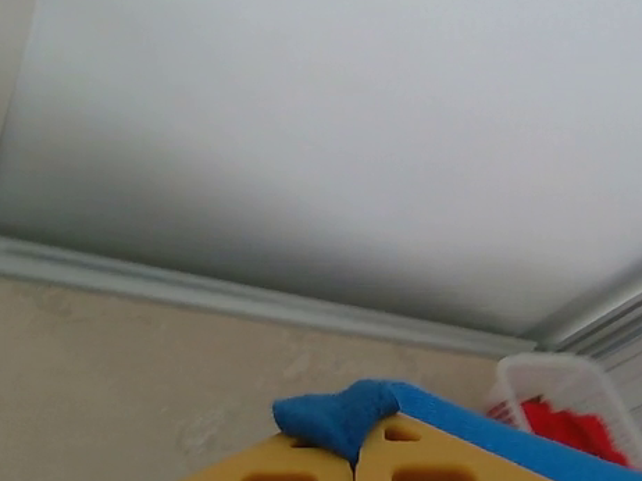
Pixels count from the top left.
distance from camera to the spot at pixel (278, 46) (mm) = 485
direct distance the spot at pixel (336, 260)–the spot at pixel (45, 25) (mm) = 443
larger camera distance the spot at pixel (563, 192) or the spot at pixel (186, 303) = spot at pixel (563, 192)
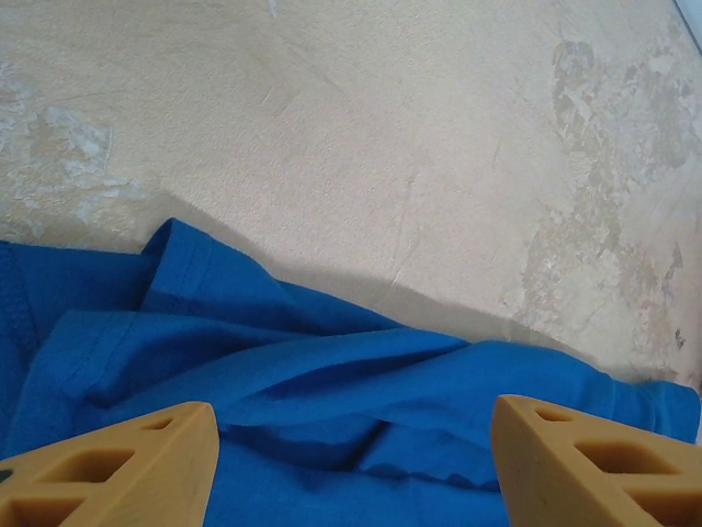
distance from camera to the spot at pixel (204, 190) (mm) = 180
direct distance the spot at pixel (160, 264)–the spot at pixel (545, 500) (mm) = 137
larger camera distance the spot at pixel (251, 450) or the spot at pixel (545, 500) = spot at pixel (251, 450)
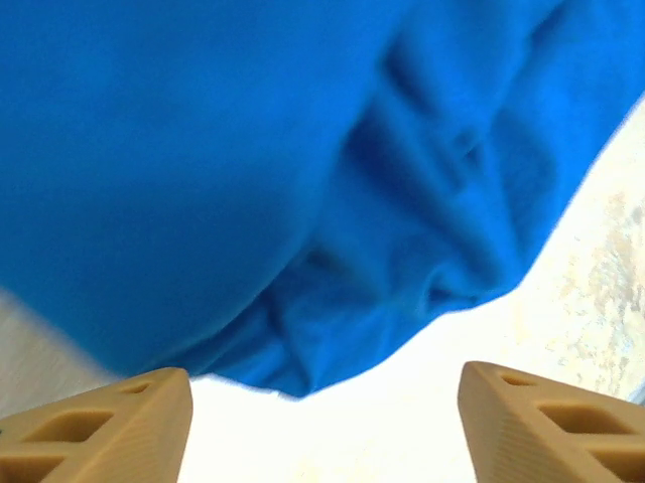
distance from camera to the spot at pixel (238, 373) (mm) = 127
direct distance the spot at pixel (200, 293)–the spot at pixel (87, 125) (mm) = 55
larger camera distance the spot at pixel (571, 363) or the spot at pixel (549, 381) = spot at pixel (571, 363)
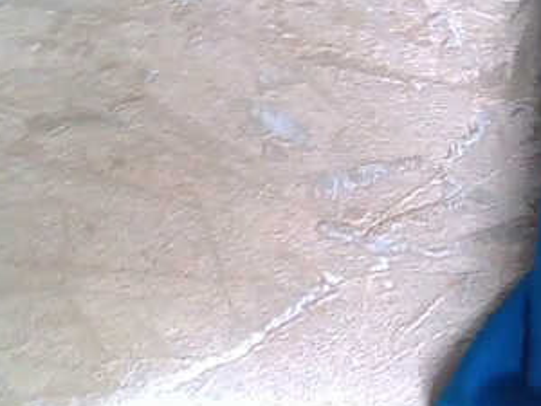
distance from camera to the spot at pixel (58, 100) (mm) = 129
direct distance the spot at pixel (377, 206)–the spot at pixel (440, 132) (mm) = 21
